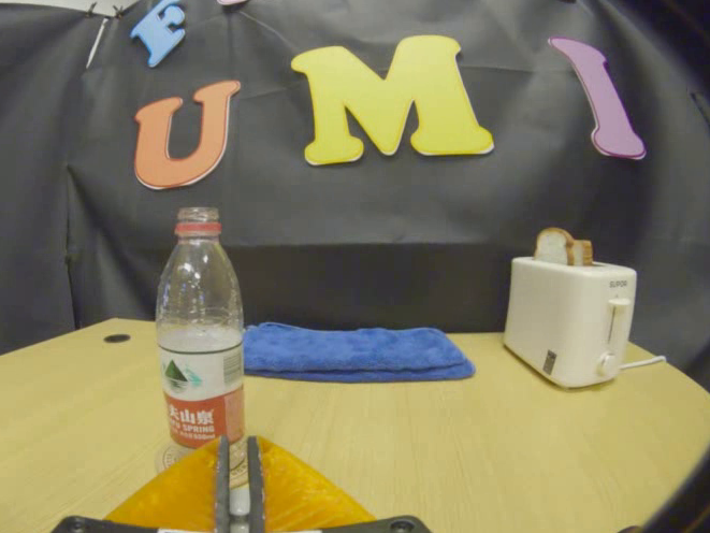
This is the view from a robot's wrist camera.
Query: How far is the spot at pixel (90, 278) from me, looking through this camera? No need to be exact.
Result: Approximately 69cm.
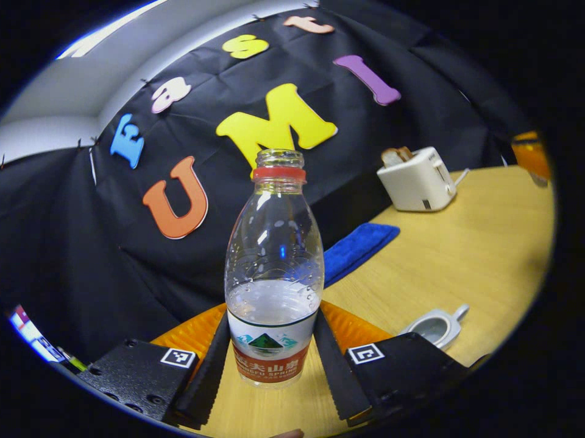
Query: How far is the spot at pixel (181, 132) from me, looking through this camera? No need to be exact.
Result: Approximately 59cm.
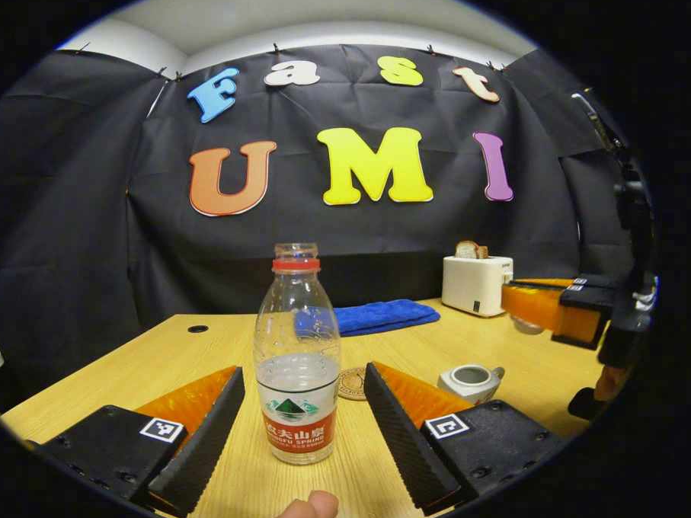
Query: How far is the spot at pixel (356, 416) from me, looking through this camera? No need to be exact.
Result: Approximately 21cm.
